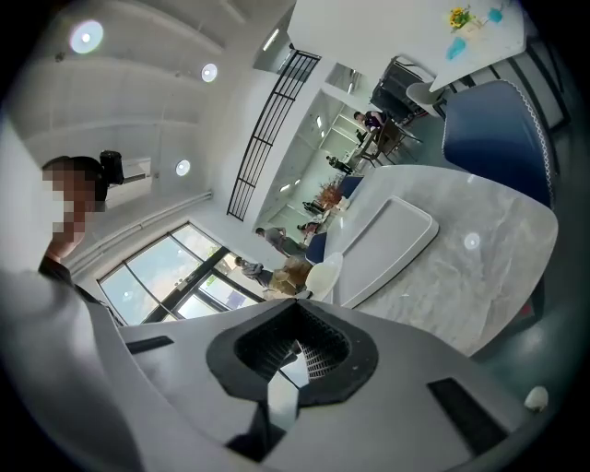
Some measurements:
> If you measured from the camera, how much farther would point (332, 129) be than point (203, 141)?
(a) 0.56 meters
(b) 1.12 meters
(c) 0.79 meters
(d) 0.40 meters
b
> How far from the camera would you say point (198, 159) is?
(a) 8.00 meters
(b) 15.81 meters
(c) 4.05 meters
c
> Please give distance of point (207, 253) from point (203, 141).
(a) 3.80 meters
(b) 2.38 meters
a
